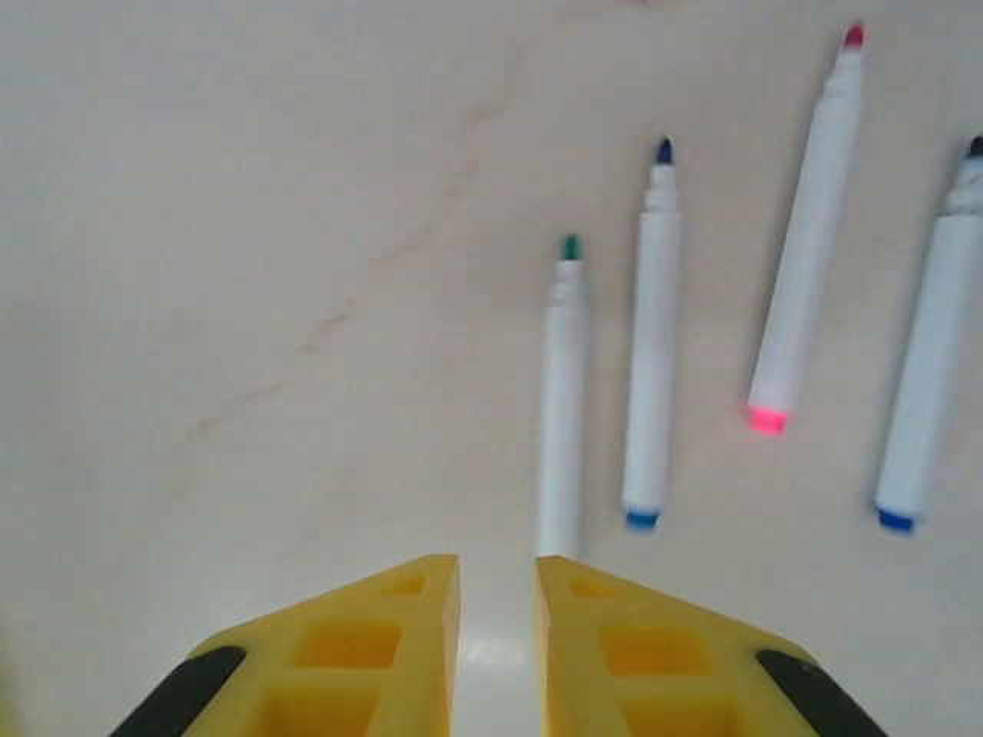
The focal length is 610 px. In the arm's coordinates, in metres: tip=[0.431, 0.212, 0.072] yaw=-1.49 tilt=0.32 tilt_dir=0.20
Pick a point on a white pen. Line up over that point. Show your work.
White pen: at (656, 269)
Going straight down, the gripper lands at: (505, 472)
Gap right in the picture ≈ 0.033 m
Gap up in the picture ≈ 0.048 m
Picture right, in the arm's axes = (cos(yaw), sin(yaw)) = (cos(-1.49), sin(-1.49)) = (0.081, -0.997)
Picture up, in the arm's axes = (-sin(yaw), cos(yaw)) = (0.997, 0.081)
Move = gap right * picture right + gap up * picture up = 0.033 * (0.081, -0.997) + 0.048 * (0.997, 0.081) = (0.051, -0.029) m
Goal = tip + move = (0.431, 0.212) + (0.051, -0.029) = (0.482, 0.183) m
Distance to move = sqrt(0.051^2 + (-0.029)^2) = 0.059 m
Lined up before the move (within 0.02 m)? 0.059 >= 0.02, so no
